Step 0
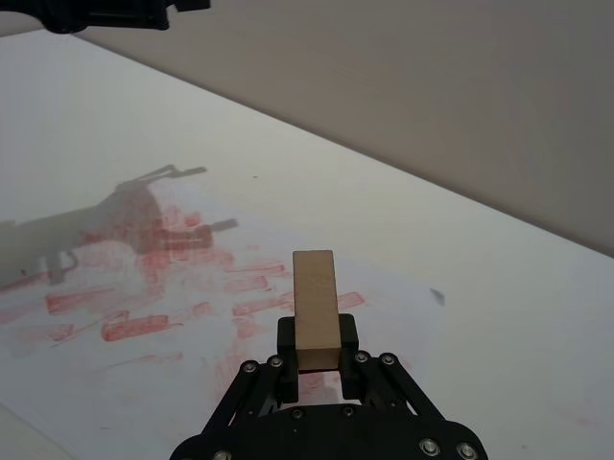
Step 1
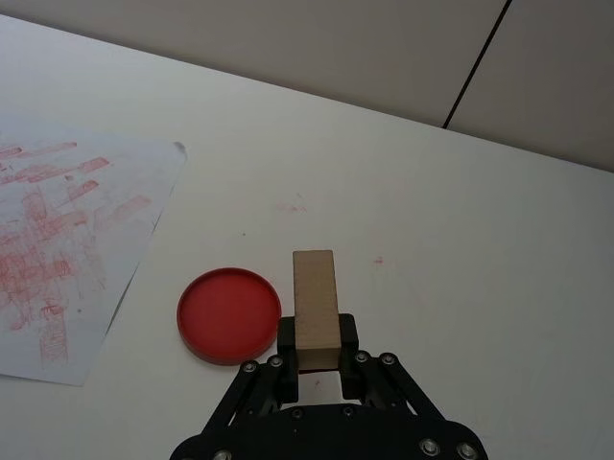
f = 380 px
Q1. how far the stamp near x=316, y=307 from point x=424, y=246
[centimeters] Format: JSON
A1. {"answer_cm": 18.0}

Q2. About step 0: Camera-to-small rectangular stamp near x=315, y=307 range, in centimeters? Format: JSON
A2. {"answer_cm": 16.3}

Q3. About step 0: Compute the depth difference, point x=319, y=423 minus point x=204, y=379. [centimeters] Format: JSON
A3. {"answer_cm": -13.5}

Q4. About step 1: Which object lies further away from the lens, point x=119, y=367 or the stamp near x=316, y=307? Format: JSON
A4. {"answer": "point x=119, y=367"}

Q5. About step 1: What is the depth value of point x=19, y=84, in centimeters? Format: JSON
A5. {"answer_cm": 35.2}

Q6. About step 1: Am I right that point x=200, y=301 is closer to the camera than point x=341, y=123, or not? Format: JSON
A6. {"answer": true}

